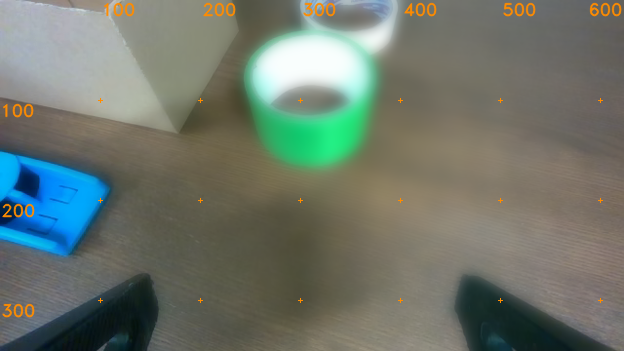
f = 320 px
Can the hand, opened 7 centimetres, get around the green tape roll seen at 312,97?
no
